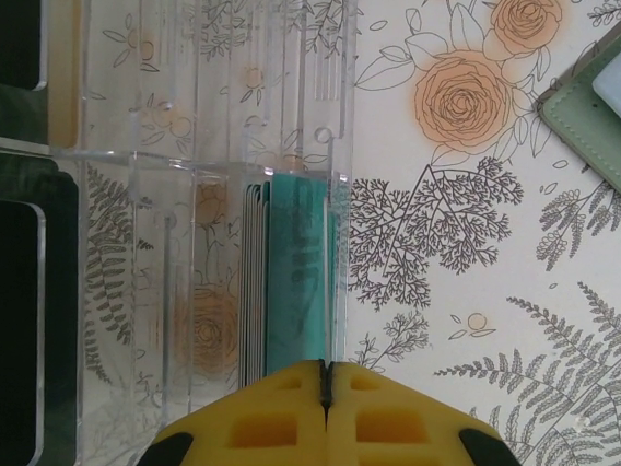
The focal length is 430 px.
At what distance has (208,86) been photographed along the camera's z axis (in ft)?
0.617

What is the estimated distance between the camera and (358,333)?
0.183 m

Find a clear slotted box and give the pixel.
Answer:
(184,185)

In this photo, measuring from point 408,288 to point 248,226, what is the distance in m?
0.082

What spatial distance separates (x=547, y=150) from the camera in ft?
0.554

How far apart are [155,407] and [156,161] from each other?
0.113 meters

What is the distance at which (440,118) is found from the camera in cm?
17.5

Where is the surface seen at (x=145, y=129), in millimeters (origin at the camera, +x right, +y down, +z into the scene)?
(-75, -47, 193)

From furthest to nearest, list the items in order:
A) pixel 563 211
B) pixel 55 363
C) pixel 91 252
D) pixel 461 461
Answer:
pixel 91 252 > pixel 563 211 > pixel 55 363 > pixel 461 461

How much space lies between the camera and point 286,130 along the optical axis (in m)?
0.184

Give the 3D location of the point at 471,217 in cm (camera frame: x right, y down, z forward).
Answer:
(6.6, -0.7, 17.4)

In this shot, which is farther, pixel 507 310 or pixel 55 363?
pixel 507 310

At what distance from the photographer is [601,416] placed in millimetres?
170

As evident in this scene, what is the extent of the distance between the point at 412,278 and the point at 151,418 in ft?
0.445

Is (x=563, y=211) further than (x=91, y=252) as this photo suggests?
No

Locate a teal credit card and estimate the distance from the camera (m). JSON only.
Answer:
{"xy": [299, 272], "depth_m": 0.130}

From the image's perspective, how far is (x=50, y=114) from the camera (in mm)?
109

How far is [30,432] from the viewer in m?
0.112
